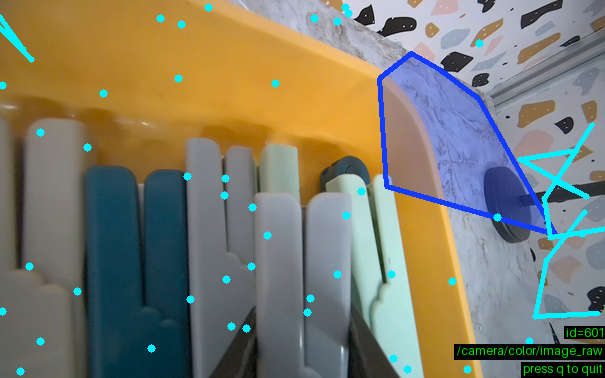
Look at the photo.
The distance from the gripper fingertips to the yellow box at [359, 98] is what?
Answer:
11.4 centimetres
